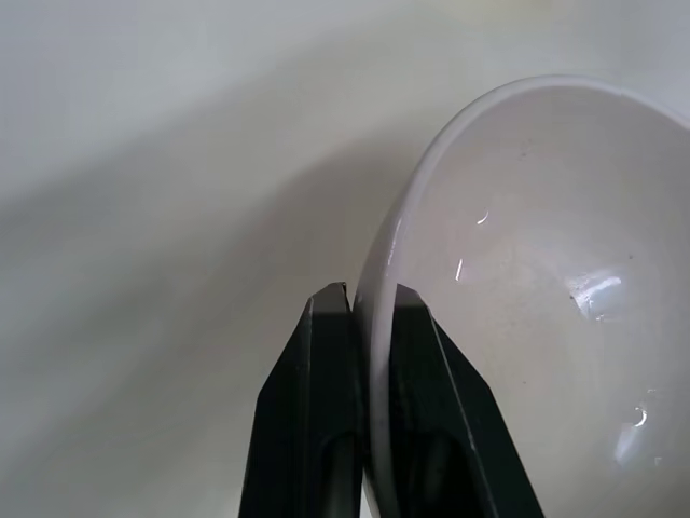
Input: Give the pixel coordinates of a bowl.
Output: (539, 280)
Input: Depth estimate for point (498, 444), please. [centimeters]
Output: Estimated at 5.8 cm.
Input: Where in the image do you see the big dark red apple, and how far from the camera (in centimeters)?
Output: I can't tell, because I don't see any big dark red apple.
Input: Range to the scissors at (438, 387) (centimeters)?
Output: The camera can't see the scissors from here.
